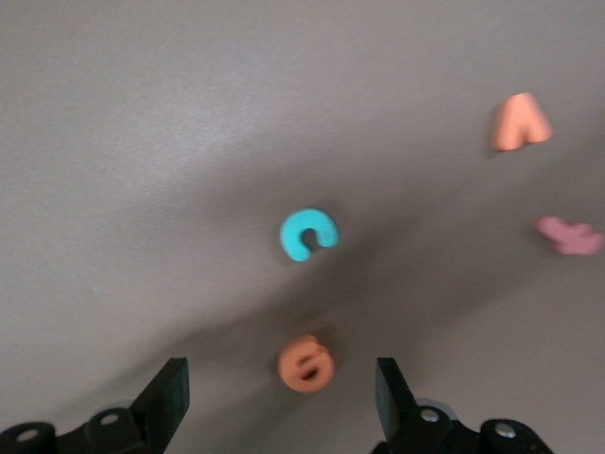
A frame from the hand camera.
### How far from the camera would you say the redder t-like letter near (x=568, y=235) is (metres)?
~0.180 metres

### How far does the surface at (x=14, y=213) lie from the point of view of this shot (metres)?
~0.159 metres

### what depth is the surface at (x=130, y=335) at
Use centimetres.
~17.4 centimetres

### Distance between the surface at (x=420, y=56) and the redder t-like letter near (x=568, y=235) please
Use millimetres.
~114 millimetres

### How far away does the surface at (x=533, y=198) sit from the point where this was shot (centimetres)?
~18.3 centimetres

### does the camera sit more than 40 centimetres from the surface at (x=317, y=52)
no

